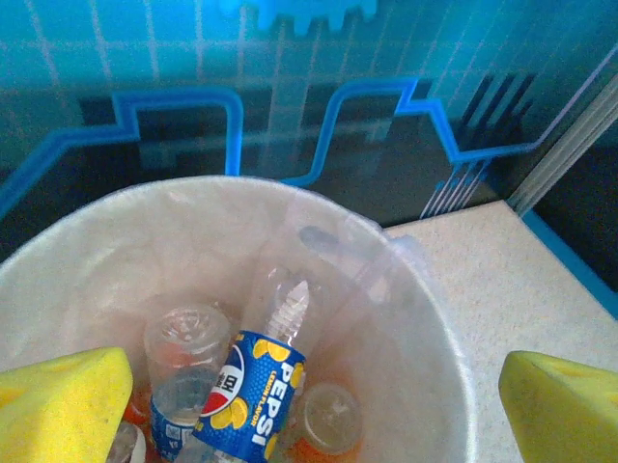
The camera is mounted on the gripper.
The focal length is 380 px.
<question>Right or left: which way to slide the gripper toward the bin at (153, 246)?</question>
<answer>left</answer>
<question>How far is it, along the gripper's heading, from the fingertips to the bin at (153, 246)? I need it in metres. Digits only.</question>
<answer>0.177</answer>
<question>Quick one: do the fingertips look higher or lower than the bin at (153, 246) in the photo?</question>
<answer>lower</answer>
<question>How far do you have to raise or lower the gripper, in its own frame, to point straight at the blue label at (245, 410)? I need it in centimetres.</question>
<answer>down 14.4</answer>
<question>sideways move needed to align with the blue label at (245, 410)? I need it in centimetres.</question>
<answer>left 4.5</answer>
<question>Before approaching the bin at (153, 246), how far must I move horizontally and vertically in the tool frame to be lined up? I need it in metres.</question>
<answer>left 0.122, down 0.066</answer>
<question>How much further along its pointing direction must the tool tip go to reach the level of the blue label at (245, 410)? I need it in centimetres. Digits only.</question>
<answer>9.7</answer>
